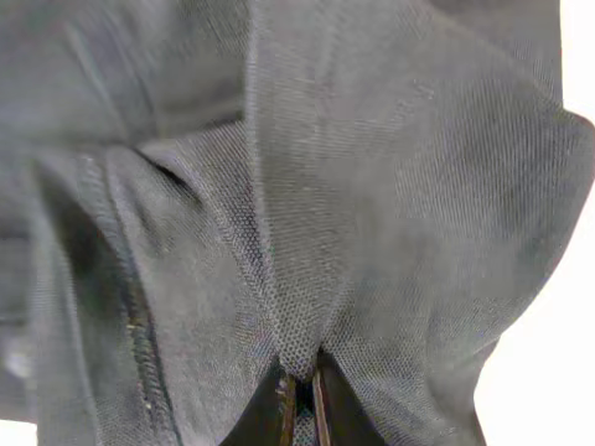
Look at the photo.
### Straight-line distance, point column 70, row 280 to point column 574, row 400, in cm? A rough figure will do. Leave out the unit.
21

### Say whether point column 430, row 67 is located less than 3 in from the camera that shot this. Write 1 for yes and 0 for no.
0

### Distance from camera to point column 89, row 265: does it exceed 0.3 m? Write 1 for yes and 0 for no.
0

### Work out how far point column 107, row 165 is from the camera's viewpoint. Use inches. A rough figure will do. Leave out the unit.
5

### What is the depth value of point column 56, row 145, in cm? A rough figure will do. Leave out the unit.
14

